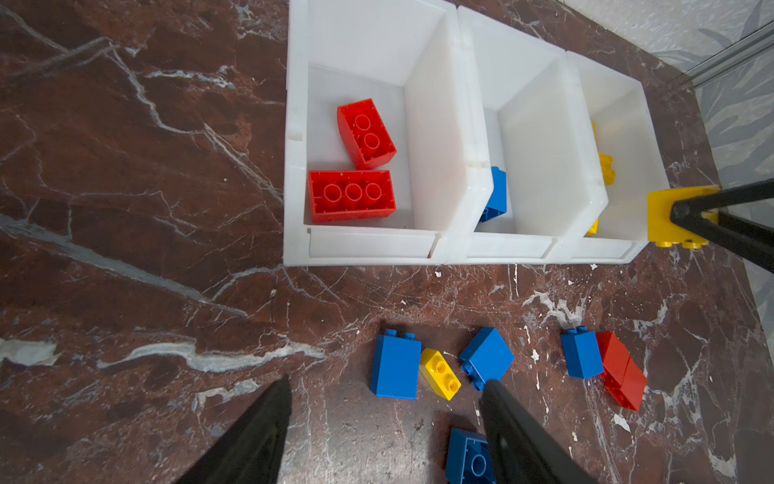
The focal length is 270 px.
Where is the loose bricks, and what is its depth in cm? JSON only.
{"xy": [395, 369], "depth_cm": 19.7}
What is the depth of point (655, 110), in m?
0.474
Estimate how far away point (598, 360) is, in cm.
27.3
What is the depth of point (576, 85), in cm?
24.6
